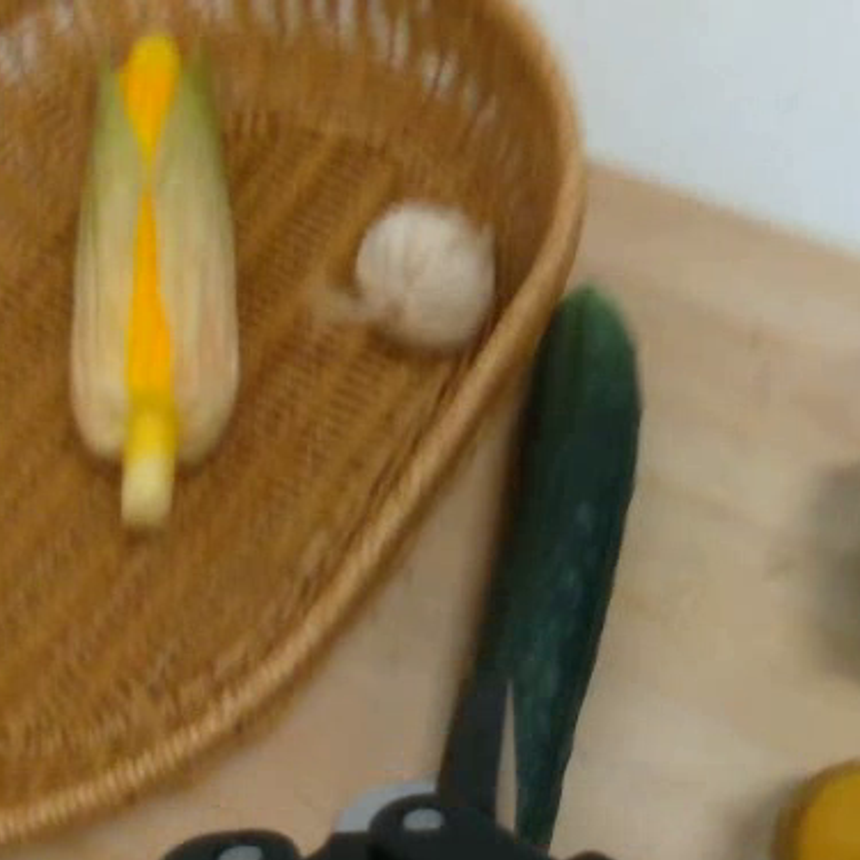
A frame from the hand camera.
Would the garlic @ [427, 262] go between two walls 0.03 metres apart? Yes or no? No.
